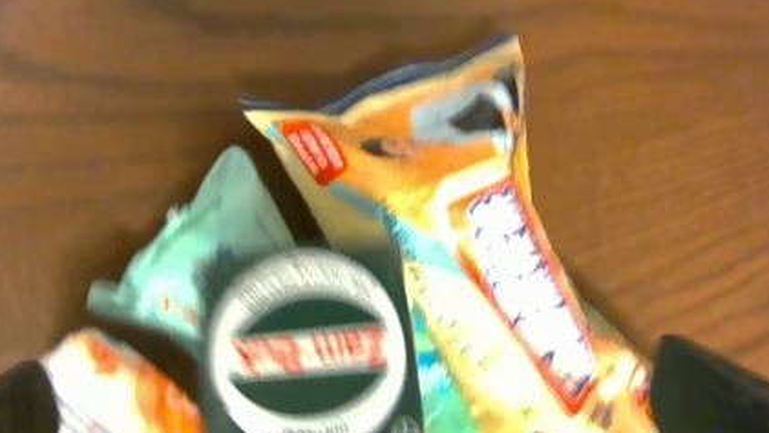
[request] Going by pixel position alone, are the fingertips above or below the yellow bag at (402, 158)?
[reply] below
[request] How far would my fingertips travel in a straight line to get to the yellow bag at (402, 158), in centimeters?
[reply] approximately 13.1 cm
